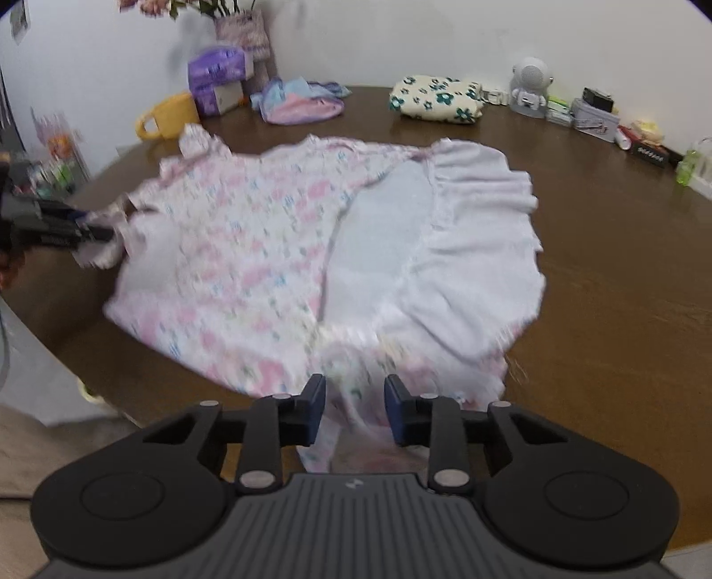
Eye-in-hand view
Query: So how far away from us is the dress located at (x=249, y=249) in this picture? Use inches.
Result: 11.5 inches
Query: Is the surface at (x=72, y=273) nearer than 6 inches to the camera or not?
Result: No
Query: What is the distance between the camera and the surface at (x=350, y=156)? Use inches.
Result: 15.3 inches
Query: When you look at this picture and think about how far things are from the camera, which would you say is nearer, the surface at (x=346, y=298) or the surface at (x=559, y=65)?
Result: The surface at (x=346, y=298)
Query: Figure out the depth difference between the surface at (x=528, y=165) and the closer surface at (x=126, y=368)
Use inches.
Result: 6.6 inches
